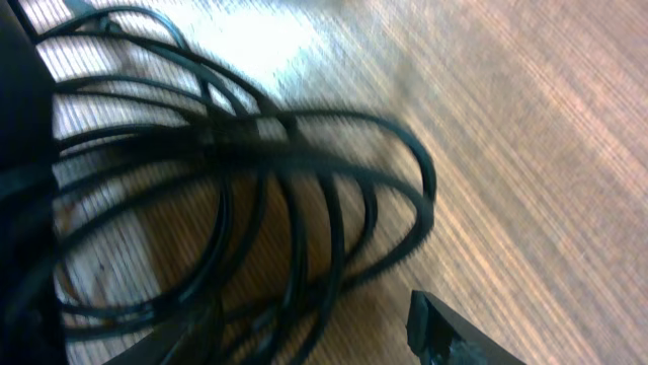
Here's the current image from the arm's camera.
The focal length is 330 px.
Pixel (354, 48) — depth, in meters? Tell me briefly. Somewhere near 0.144 m.
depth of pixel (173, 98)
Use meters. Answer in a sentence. That's 0.135 m.
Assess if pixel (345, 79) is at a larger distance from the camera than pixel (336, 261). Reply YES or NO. YES
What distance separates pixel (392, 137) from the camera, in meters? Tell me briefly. About 0.133 m from the camera.
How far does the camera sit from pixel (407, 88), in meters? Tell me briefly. Roughly 0.139 m.
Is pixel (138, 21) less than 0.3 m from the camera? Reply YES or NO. YES
